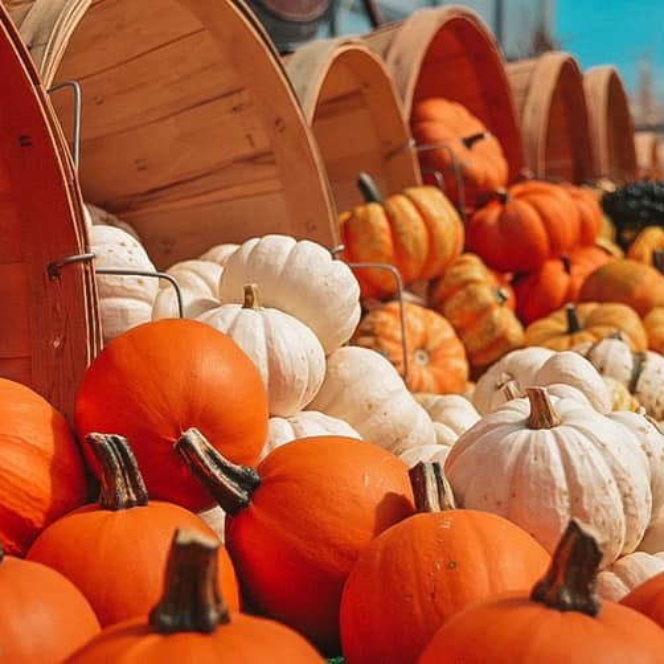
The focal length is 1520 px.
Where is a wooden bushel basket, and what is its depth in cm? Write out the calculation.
Position in the image: (353, 117)
Endpoints: (319, 41), (388, 192)
Size in the image = √((388 − 319)² + (192 − 41)²) = 166 px
True size ≈ 19.3 cm
Depth = focal length × true size ÷ size in the image = 1520 × 19.3 ÷ 166 = 176.7 cm
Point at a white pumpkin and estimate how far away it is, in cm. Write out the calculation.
Position in the image: (556, 472)
Endpoints: (458, 441), (651, 501)
Size in the image = √((651 − 458)² + (501 − 441)²) = 202 px
True size ≈ 12.0 cm
Depth = focal length × true size ÷ size in the image = 1520 × 12.0 ÷ 202 = 90.3 cm
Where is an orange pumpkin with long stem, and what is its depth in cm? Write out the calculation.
Position in the image: (303, 520)
Endpoints: (285, 446), (335, 650)
Size in the image = √((335 − 285)² + (650 − 446)²) = 210 px
True size ≈ 11.7 cm
Depth = focal length × true size ÷ size in the image = 1520 × 11.7 ÷ 210 = 84.7 cm
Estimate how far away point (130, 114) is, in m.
1.326
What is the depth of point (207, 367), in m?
0.886
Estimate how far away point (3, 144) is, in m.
0.957
